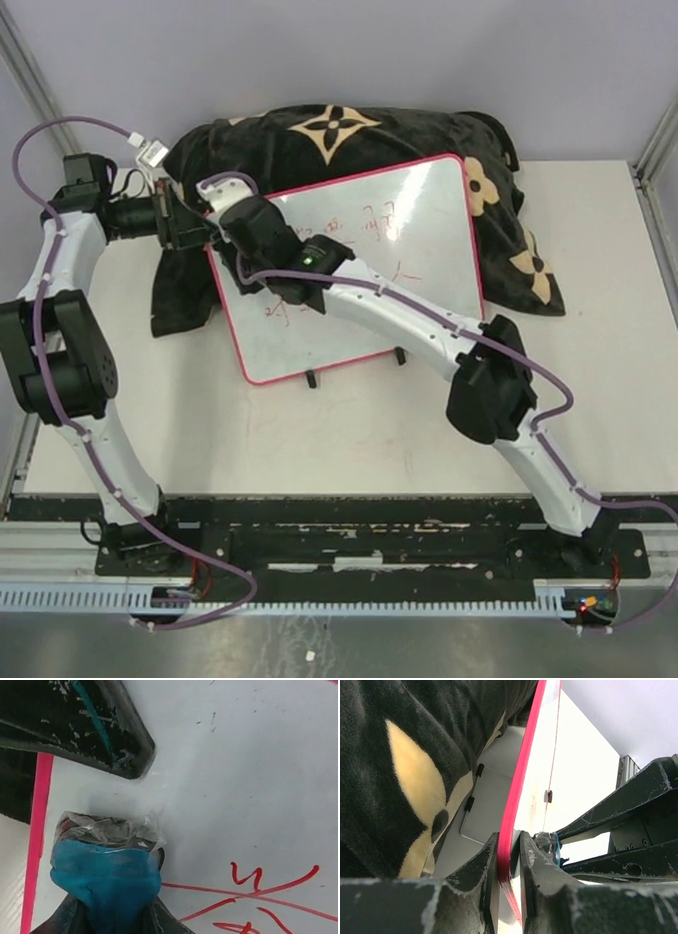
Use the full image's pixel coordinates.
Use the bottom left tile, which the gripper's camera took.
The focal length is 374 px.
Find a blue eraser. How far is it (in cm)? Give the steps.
Location: (106, 876)
Endpoints: (51, 878), (156, 897)
Apparent size = √((156 - 51)² + (897 - 878)²) = 107 px
Physical size ≈ 3.4 cm
Distance = focal length × physical size / apparent size = 374 × 3.4 / 107 = 11.9 cm
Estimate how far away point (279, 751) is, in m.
0.10
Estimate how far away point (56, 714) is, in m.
0.10
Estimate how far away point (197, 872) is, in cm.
13.4
